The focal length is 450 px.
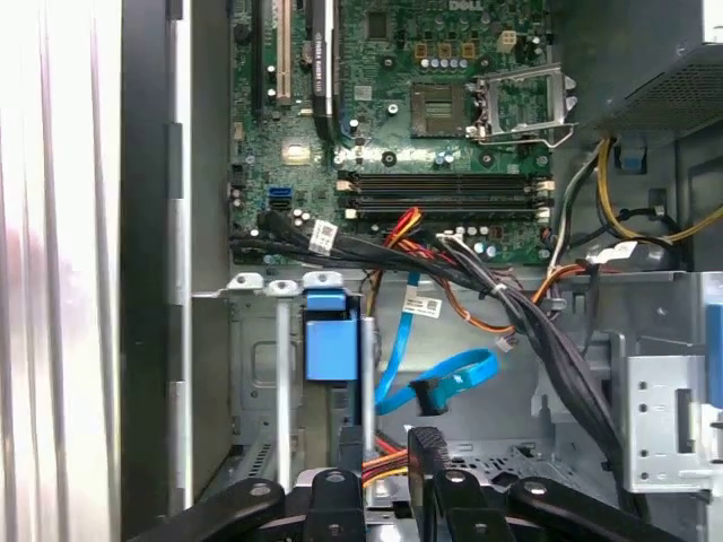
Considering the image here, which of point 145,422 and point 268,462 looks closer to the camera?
point 145,422

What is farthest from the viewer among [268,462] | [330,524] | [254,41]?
[254,41]

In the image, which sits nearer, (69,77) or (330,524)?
(330,524)

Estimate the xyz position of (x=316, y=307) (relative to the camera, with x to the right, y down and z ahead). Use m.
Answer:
(-0.018, 0.014, 0.195)

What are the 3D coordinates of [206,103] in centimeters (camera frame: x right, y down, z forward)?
(-9.5, -10.8, 27.9)

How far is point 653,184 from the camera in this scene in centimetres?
35.7

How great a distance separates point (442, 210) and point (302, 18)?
0.185 m

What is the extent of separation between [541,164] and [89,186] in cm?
35.4

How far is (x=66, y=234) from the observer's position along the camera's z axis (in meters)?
0.351

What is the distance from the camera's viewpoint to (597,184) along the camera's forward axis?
12.87 inches

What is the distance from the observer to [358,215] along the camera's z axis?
1.058 ft

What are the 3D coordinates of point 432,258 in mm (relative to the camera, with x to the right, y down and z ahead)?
(47, -12, 290)

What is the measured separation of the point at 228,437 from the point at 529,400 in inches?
9.26

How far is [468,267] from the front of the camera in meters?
0.285

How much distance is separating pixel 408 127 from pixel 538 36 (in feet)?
0.412

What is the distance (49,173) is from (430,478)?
37.9cm

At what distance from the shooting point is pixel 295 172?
340 millimetres

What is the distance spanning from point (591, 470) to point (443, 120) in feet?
0.886

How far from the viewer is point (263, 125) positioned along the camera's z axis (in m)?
0.339

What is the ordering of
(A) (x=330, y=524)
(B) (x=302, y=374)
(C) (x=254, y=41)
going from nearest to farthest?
(A) (x=330, y=524) → (B) (x=302, y=374) → (C) (x=254, y=41)

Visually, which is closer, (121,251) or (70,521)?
(121,251)

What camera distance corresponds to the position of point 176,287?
7.32 inches

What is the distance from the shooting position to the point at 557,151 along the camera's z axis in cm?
35.6
